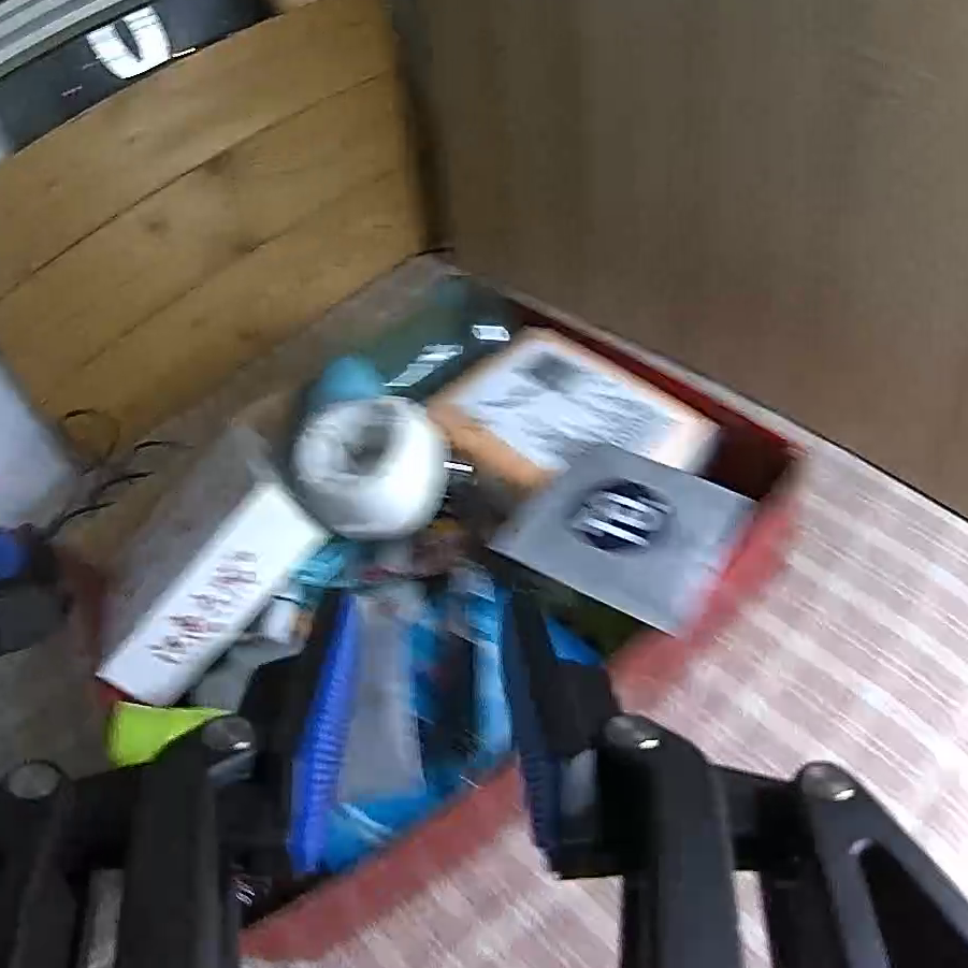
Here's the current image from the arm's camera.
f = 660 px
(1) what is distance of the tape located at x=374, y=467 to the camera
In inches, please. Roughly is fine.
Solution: Approximately 11 in.
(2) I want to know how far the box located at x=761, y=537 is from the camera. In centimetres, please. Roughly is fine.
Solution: About 24 cm.
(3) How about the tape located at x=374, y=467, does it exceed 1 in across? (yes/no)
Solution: yes
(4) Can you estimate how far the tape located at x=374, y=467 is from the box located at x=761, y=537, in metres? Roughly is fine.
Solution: It comes to 0.16 m.
